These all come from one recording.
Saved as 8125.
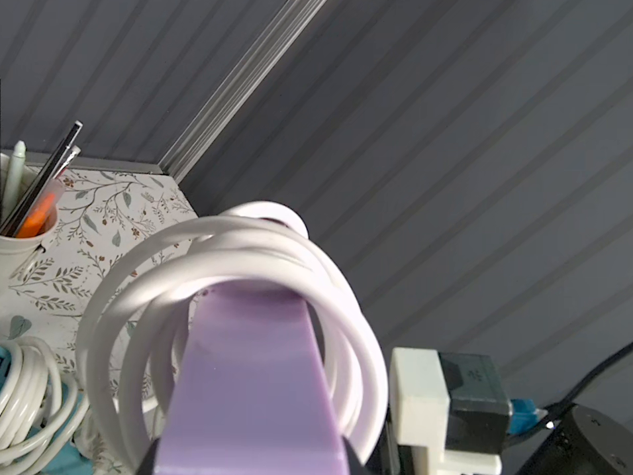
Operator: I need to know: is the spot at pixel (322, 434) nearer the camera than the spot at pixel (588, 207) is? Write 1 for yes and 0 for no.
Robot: 1
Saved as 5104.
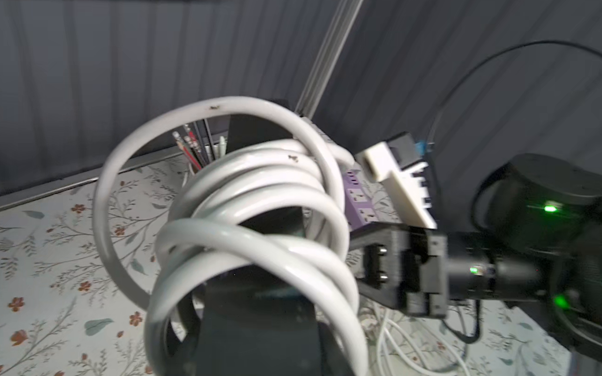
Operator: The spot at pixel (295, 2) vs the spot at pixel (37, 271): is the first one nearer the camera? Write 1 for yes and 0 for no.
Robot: 0
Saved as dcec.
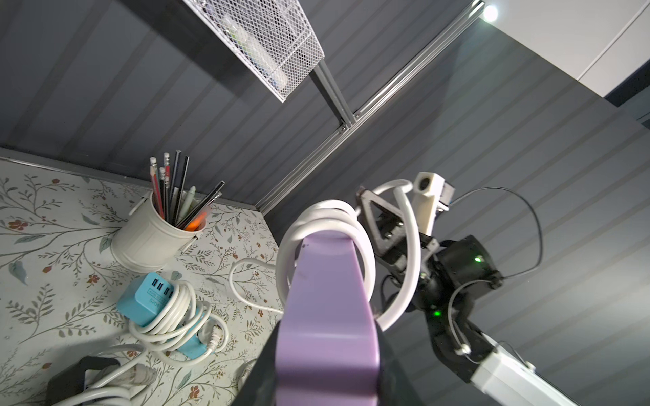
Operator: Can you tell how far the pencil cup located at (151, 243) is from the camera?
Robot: 35.6 cm
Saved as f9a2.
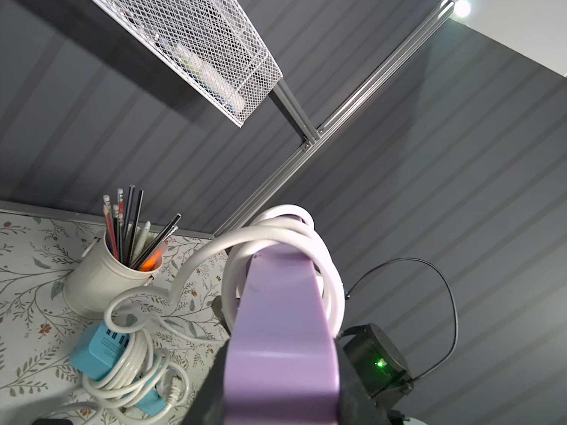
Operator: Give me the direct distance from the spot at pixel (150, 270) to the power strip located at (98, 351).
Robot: 13.2 cm
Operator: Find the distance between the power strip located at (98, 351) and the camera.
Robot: 30.6 cm
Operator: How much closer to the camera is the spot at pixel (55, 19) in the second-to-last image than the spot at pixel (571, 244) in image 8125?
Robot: 32.4 cm
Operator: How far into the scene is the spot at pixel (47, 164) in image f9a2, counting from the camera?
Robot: 41.5 cm
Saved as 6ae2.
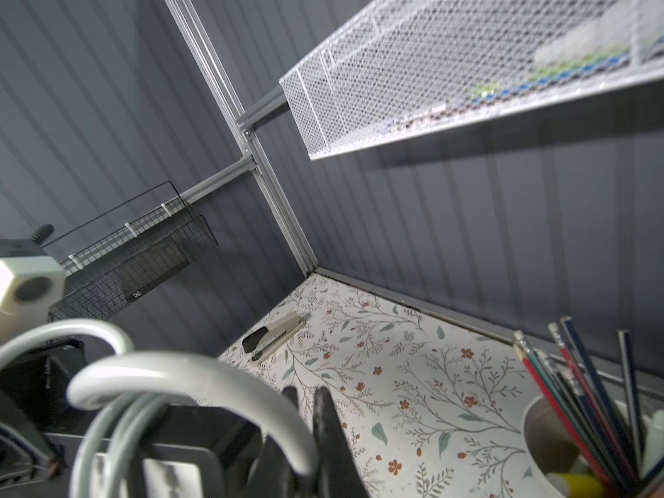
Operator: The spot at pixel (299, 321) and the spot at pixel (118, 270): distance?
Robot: 44.4 cm
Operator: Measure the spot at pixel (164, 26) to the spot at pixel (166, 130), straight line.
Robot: 23.1 cm
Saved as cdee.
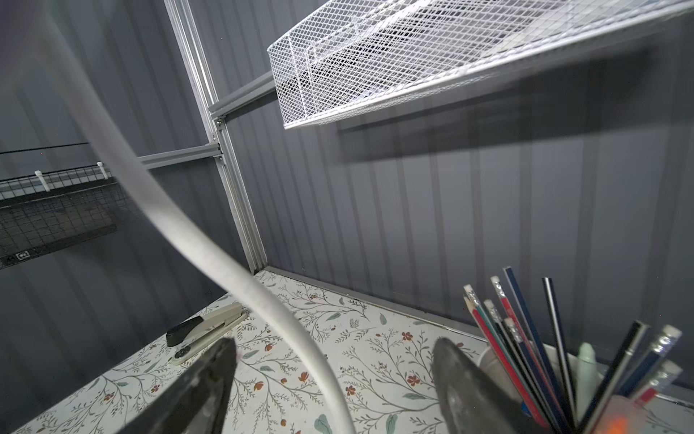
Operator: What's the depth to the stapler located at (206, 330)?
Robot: 50.7 cm
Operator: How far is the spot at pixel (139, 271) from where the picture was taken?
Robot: 59.5 cm
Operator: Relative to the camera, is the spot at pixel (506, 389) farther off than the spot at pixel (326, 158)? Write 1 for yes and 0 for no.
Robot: 0
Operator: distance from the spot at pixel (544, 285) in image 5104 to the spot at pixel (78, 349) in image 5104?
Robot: 47.8 cm
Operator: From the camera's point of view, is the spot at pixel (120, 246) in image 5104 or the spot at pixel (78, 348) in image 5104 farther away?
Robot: The spot at pixel (120, 246) in image 5104
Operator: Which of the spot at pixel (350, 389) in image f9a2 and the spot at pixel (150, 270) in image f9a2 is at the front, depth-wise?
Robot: The spot at pixel (350, 389) in image f9a2
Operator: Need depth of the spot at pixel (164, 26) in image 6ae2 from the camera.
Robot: 63.8 cm
